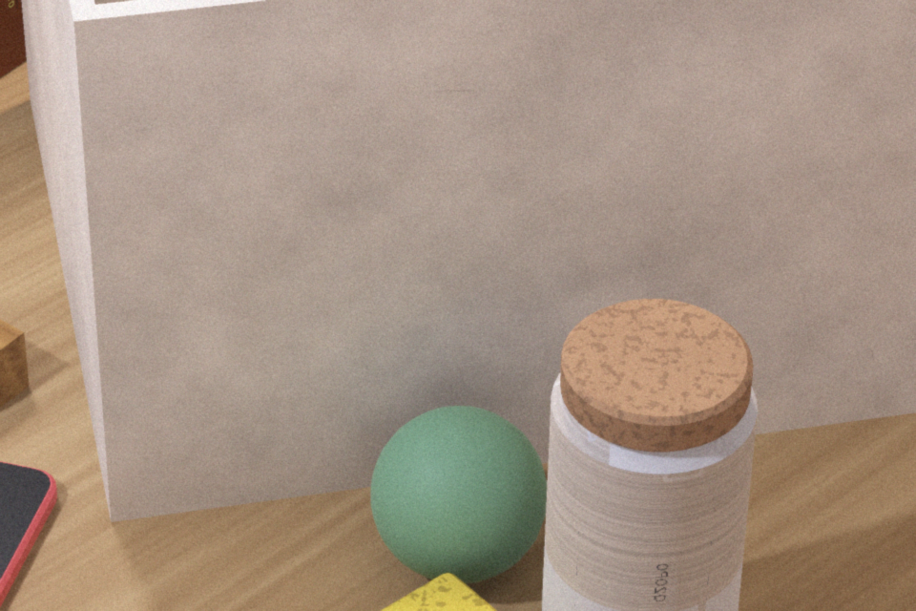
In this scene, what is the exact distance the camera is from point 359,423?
1180mm

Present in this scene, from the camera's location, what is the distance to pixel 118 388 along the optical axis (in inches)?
45.09

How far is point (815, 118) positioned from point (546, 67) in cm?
10.3

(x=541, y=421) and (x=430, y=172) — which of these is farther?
(x=541, y=421)

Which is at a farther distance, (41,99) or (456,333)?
(41,99)

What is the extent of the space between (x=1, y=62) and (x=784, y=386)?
38.1 cm

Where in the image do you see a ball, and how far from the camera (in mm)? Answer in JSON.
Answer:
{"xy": [459, 494], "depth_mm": 1122}

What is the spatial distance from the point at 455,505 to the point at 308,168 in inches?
4.96

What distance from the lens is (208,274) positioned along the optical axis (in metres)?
1.121

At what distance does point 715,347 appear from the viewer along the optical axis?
41.15 inches

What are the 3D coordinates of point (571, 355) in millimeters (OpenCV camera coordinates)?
(36, 16, 1041)

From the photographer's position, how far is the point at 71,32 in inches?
41.88

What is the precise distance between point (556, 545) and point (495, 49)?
16.5 cm

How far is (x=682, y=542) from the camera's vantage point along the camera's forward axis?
1050 mm

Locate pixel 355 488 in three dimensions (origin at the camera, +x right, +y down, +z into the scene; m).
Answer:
(-0.037, 0.067, 1.200)

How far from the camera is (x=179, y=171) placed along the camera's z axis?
3.578ft

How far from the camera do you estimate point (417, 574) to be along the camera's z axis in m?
1.167

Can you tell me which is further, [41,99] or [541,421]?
[41,99]
